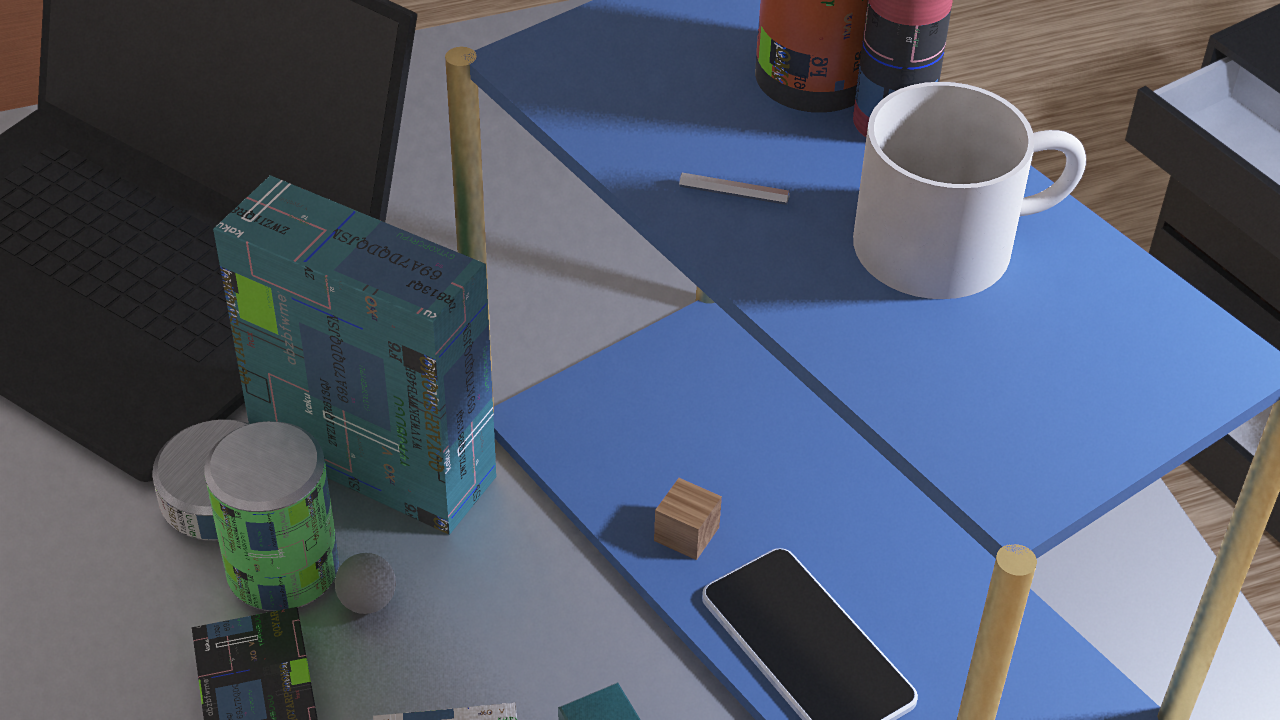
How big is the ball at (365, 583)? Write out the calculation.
Actual span ≈ 3.8 cm
Edge pixels: (365, 553), (365, 613)
Apparent span = 613 - 553 = 60 px
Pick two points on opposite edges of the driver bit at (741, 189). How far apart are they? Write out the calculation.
Actual span ≈ 6.1 cm
Edge pixels: (679, 179), (788, 197)
Apparent span = sqrt((788 - 679)^2 + (197 - 179)^2) = 110 px
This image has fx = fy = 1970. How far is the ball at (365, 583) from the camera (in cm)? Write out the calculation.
Distance from the camera = focal length * actual span / apparent span = 1970 * 3.8 / 60 = 124.8 cm
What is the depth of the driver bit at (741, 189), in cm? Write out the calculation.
Distance from the camera = focal length * actual span / apparent span = 1970 * 6.1 / 110 = 109.2 cm
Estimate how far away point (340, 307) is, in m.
1.219
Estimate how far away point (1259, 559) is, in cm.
233.1
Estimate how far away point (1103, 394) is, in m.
0.984
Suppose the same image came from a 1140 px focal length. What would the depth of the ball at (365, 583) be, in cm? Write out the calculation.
Distance from the camera = focal length * actual span / apparent span = 1140 * 3.8 / 60 = 72.2 cm
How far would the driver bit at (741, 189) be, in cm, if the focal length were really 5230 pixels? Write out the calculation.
Distance from the camera = focal length * actual span / apparent span = 5230 * 6.1 / 110 = 290.0 cm
